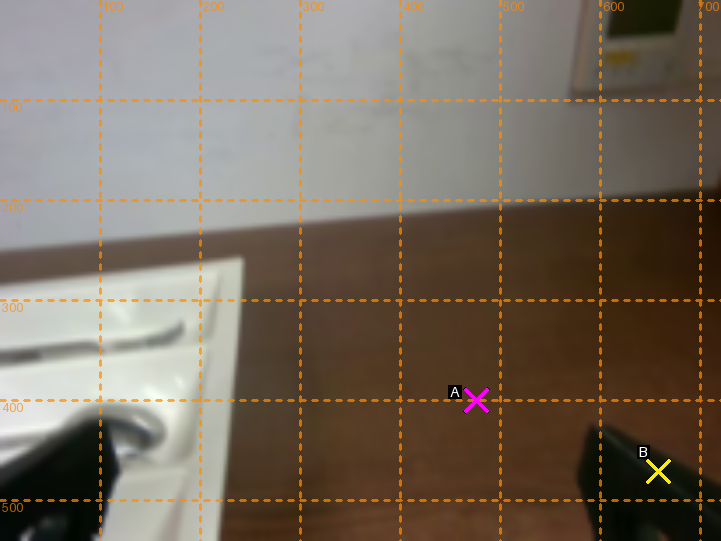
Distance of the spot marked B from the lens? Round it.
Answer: The spot marked B sits 7cm from the camera.
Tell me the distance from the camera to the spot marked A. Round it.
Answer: Judging by eye, the spot marked A is 34cm from the camera.
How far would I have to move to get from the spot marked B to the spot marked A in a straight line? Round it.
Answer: The distance from the spot marked B to the spot marked A is 28cm.
